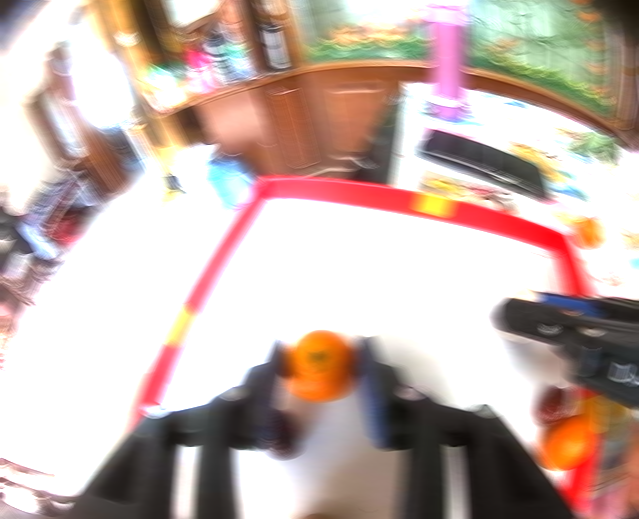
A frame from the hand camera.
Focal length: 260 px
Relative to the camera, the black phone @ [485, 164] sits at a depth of 22.9 centimeters.
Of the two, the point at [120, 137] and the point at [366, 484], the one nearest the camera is the point at [366, 484].
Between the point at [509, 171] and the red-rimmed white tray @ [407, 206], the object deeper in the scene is the point at [509, 171].
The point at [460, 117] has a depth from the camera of 33.4 centimeters.
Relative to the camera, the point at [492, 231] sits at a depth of 16.6 centimeters.
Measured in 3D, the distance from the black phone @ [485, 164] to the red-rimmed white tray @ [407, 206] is 14.4 centimeters.
